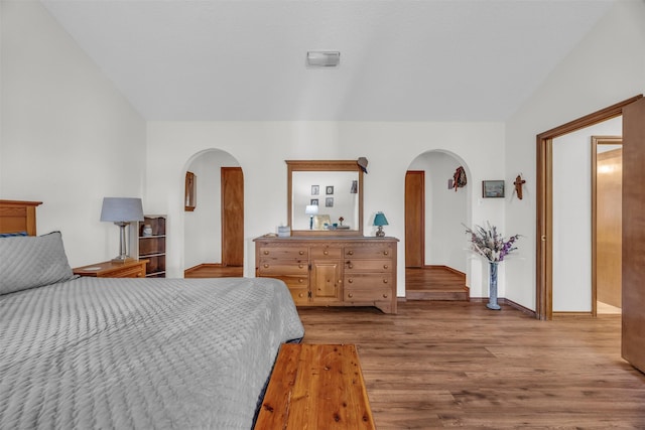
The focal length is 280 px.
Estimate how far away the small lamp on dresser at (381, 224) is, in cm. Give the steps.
Edges: (378, 211), (383, 236)
Physical span ~ 32.5 cm
Apparent span = sqrt((383 - 378)**2 + (236 - 211)**2) = 25 px
Distance from the camera = focal length * physical span / apparent span = 280 * 32.5 / 25 = 364.0 cm
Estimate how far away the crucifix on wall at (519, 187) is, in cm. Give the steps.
Edges: (521, 174), (516, 197)
Physical span ~ 28.2 cm
Apparent span = sqrt((521 - 516)**2 + (197 - 174)**2) = 24 px
Distance from the camera = focal length * physical span / apparent span = 280 * 28.2 / 24 = 329.0 cm
